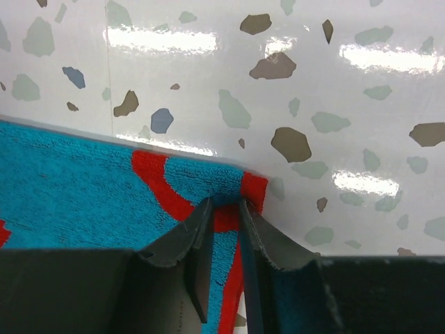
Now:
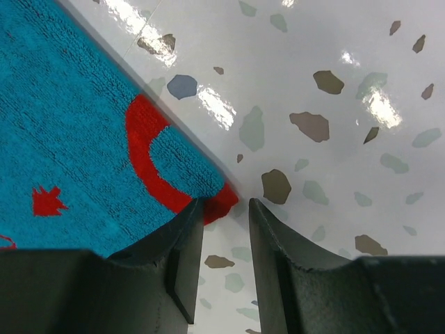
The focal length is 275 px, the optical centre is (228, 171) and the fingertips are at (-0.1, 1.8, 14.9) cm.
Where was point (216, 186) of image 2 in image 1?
[236, 178]
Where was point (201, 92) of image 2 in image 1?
[176, 113]
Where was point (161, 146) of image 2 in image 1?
[173, 176]
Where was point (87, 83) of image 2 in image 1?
[99, 168]
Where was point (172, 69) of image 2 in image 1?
[147, 114]
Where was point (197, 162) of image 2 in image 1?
[207, 169]
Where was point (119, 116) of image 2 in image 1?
[132, 176]
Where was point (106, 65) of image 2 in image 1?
[100, 146]
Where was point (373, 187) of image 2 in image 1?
[376, 72]
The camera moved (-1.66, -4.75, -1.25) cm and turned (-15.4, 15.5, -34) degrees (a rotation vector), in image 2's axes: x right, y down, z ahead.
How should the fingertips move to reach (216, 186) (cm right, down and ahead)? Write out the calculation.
Match in image 1: (236, 178)
Lens distortion: small
With the camera's turn undone = (236, 178) rotated by (15.4, -15.5, 34) degrees = (180, 87)
Parallax in y = 87 - 186 = -99 px
Pixels from centre = 87 - 171 = -84 px
Depth = (focal length · move down - pixels from centre · move ahead) / parallax = (275 · (-4.75) - (-84) · (-1.25)) / (-99) = (-1306.25 - 105) / (-99) = -1411.25 / (-99) = 14.3 cm
Right of the camera = (x - centre x) · depth / focal length = (216 - 228) · 14.3 / 275 = -0.6 cm
Down from the camera = (y - centre y) · depth / focal length = (186 - 171) · 14.3 / 275 = 0.8 cm
From the fingertips = (right, down, depth) - fingertips = (-0.6, 0.8, 14.3) - (-0.1, 1.8, 14.9) = (-0.5, -1.0, -0.6) cm
Between the fingers? maybe
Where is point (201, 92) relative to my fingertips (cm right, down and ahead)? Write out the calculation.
Match in image 1: (176, 113)
Lens distortion: small
With the camera's turn undone = (176, 113) rotated by (15.4, -15.5, 34) degrees = (162, -23)
Parallax in y = -23 - 92 = -115 px
Pixels from centre = -23 - 171 = -194 px
Depth = (focal length · move down - pixels from centre · move ahead) / parallax = (275 · (-4.75) - (-194) · (-1.25)) / (-115) = (-1306.25 - 242.5) / (-115) = -1548.75 / (-115) = 13.5 cm
Right of the camera = (x - centre x) · depth / focal length = (201 - 228) · 13.5 / 275 = -1.3 cm
Down from the camera = (y - centre y) · depth / focal length = (92 - 171) · 13.5 / 275 = -3.9 cm
From the fingertips = (right, down, depth) - fingertips = (-1.3, -3.9, 13.5) - (-0.1, 1.8, 14.9) = (-1.2, -5.7, -1.4) cm
Between the fingers? no
